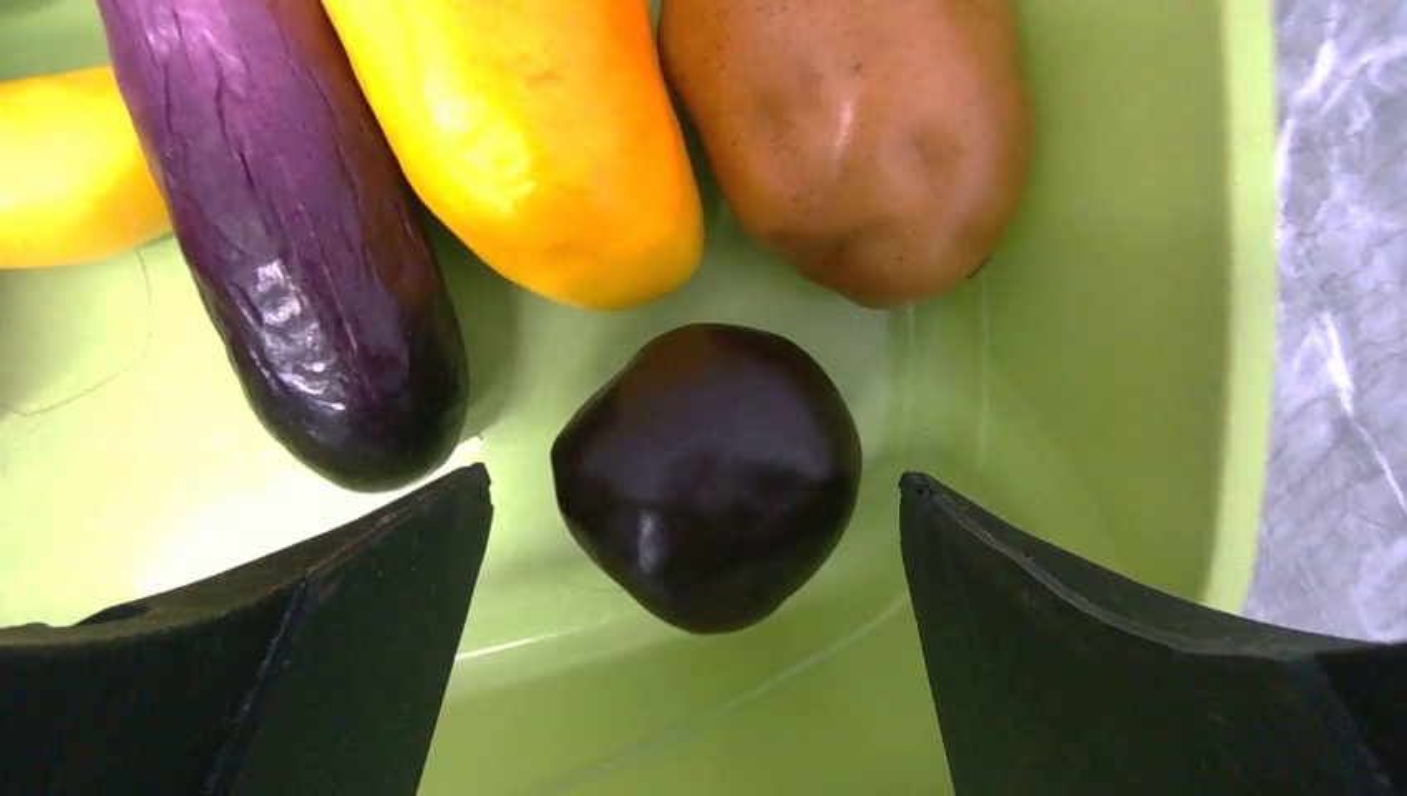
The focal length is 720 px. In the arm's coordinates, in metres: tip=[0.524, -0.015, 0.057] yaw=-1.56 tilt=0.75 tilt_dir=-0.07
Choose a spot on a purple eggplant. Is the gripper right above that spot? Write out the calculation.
Purple eggplant: at (705, 451)
Spot straight below the gripper: (688, 484)
Offset right in the image ~ 0.003 m
Offset up in the image ~ 0.009 m
Image right, in the arm's axes = (cos(yaw), sin(yaw)) = (cos(-1.56), sin(-1.56)) = (0.011, -1.000)
Image up, in the arm's axes = (-sin(yaw), cos(yaw)) = (1.000, 0.011)
Move = offset right * image right + offset up * image up = 0.003 * (0.011, -1.000) + 0.009 * (1.000, 0.011) = (0.009, -0.003) m
Target = tip + move = (0.524, -0.015) + (0.009, -0.003) = (0.533, -0.018) m
Distance to move = sqrt(0.009**2 + (-0.003)**2) = 0.009 m
Lined up (within 0.02 m)? 0.009 < 0.02, so yes
